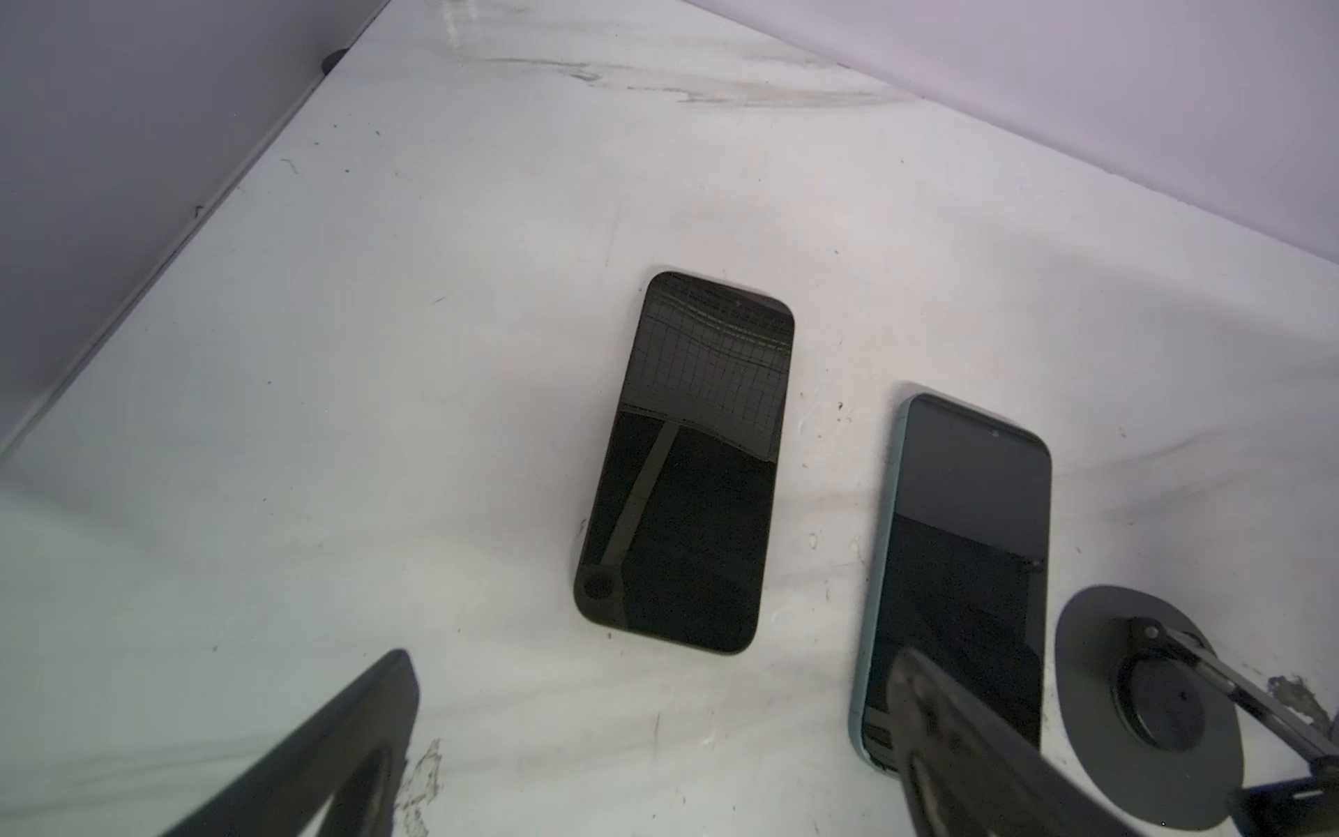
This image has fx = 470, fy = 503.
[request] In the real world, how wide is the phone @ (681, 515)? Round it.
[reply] roughly 3 inches
